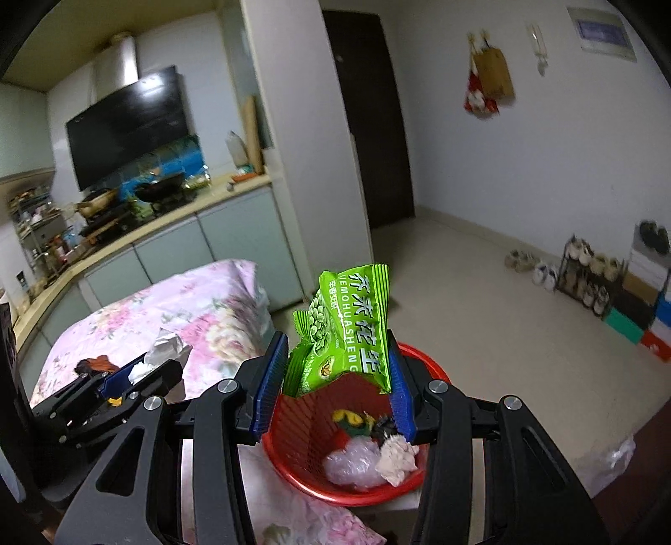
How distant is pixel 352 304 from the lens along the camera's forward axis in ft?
0.348

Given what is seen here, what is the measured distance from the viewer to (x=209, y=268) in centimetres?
57.3

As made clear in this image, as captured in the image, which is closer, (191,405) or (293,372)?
(191,405)

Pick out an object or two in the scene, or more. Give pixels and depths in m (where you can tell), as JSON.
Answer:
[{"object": "tissue", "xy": [167, 348], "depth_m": 0.147}, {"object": "shoe rack", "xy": [587, 276]}, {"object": "green snack bag", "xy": [352, 330], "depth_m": 0.099}, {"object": "red basket", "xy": [293, 444], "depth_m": 0.257}, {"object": "kitchen counter", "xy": [167, 218], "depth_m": 0.997}]

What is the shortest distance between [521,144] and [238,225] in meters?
1.724

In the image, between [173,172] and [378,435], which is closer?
[378,435]

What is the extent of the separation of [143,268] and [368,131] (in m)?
1.869

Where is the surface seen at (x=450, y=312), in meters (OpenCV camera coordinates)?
(0.597, 0.193, 1.213)

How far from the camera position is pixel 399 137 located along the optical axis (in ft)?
6.502

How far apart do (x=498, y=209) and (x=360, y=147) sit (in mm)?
1182

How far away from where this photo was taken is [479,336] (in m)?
1.036

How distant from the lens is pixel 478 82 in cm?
109.2

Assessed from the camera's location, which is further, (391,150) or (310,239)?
(391,150)

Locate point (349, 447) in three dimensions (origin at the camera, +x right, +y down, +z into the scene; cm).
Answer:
(2.3, 24.4, 30.8)

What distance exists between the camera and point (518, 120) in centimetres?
105.1

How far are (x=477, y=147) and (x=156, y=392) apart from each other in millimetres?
2005

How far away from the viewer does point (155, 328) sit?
39.1cm

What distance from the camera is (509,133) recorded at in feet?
3.821
